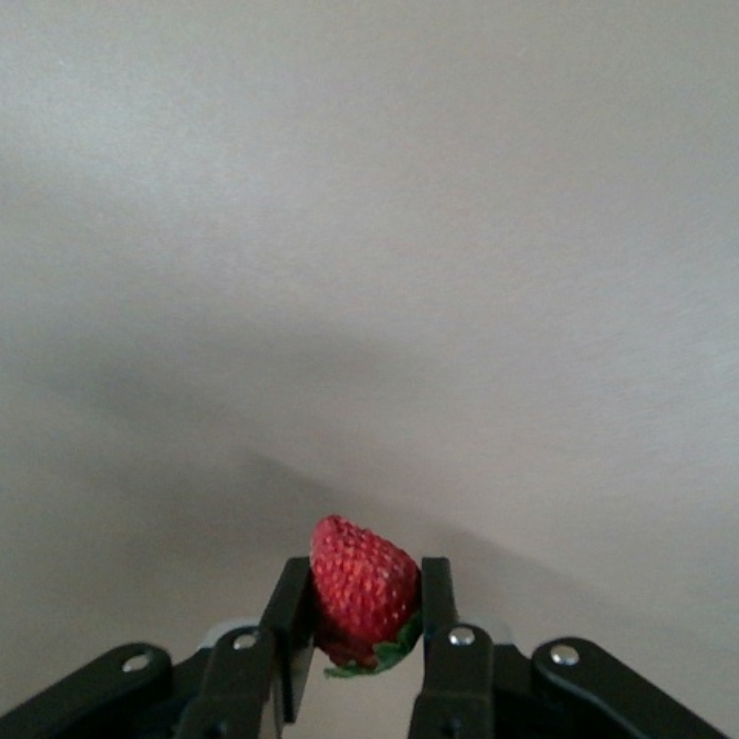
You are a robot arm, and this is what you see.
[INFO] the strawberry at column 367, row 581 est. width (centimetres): 2.4
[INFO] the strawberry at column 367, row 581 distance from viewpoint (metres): 0.139
